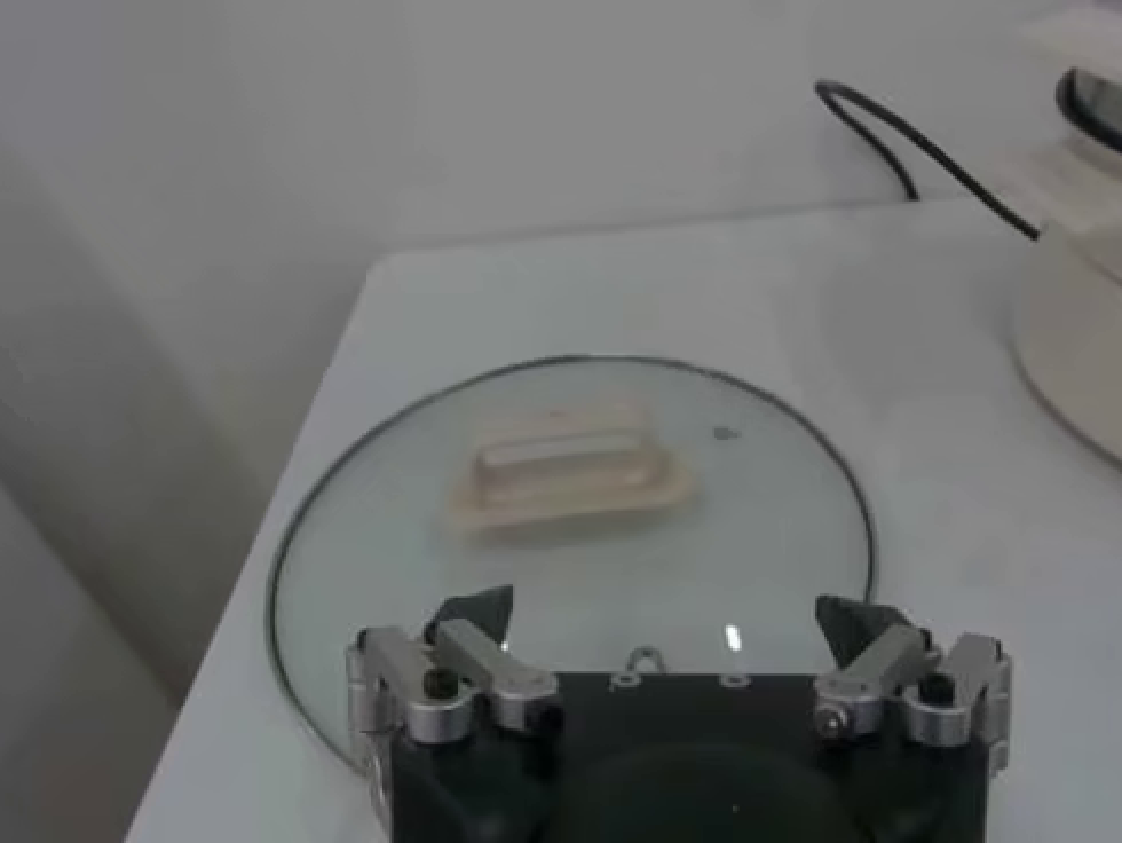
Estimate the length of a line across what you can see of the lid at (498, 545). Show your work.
Physical size ≈ 28.2 cm
Edges: (270, 582), (858, 487)
Size in the image = √((858 − 270)² + (582 − 487)²) = 596 px
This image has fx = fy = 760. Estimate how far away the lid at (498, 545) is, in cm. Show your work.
Depth = focal length × physical size ÷ size in the image = 760 × 28.2 ÷ 596 = 36.0 cm
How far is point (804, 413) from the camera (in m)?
0.425
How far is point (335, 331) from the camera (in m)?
0.644
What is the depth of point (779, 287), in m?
0.535
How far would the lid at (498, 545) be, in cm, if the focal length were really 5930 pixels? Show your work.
Depth = focal length × physical size ÷ size in the image = 5930 × 28.2 ÷ 596 = 280.6 cm
